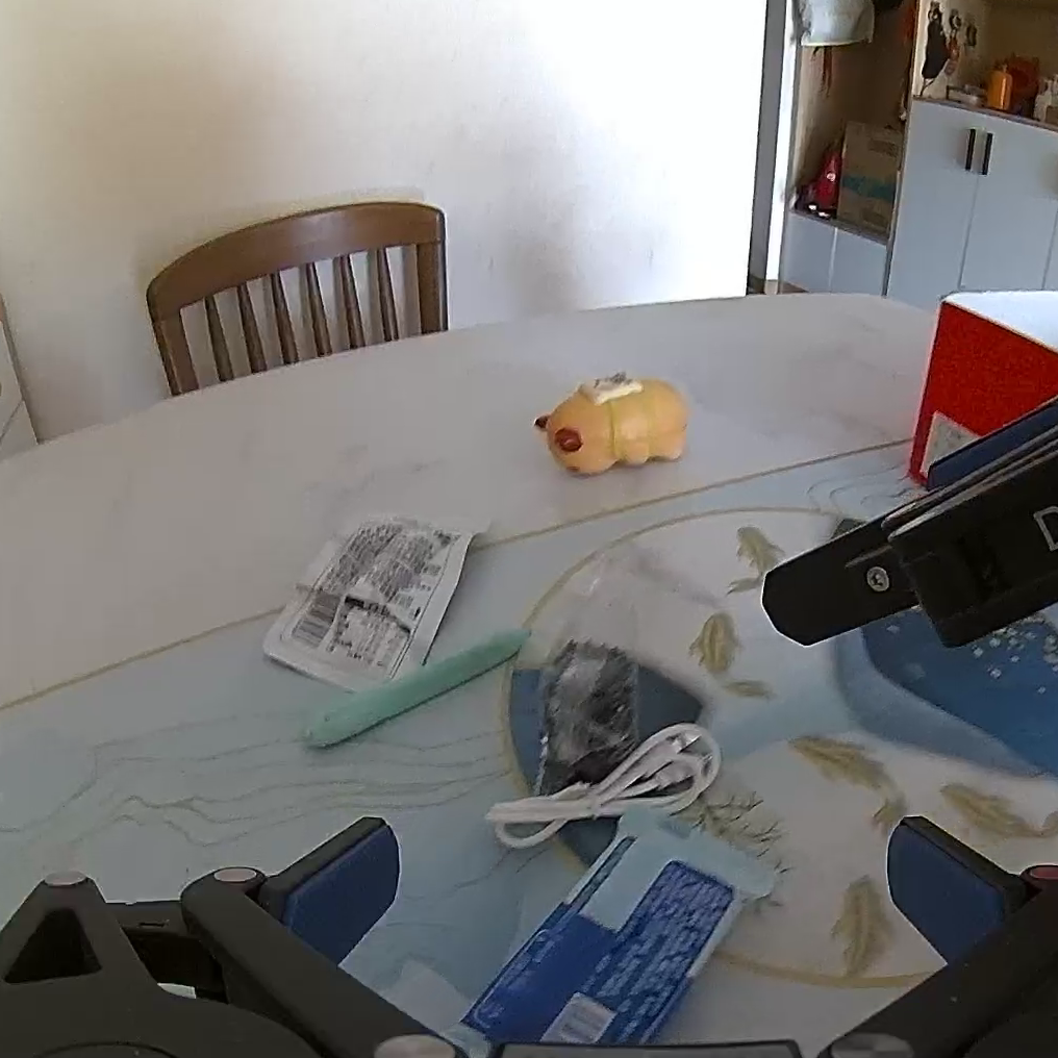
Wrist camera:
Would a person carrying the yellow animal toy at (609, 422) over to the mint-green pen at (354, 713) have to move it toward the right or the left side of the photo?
Left
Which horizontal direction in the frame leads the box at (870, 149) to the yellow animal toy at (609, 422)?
Left
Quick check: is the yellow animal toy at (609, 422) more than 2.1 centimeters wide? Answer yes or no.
Yes
